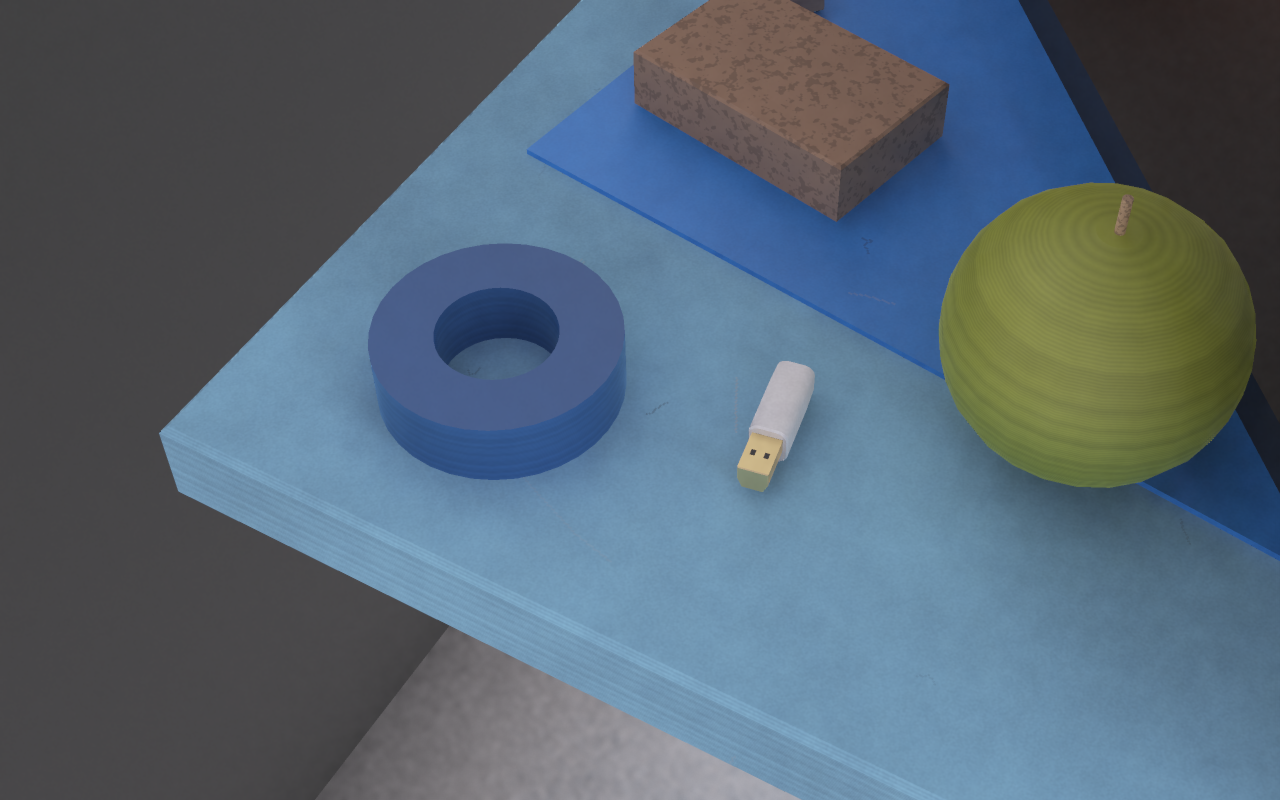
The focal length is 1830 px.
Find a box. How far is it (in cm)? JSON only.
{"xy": [791, 98], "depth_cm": 51.6}
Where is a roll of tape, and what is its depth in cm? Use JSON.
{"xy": [500, 411], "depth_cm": 44.5}
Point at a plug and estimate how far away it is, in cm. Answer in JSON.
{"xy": [775, 424], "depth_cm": 45.1}
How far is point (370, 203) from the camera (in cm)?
117.2
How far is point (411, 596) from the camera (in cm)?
45.9
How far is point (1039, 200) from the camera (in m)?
0.427
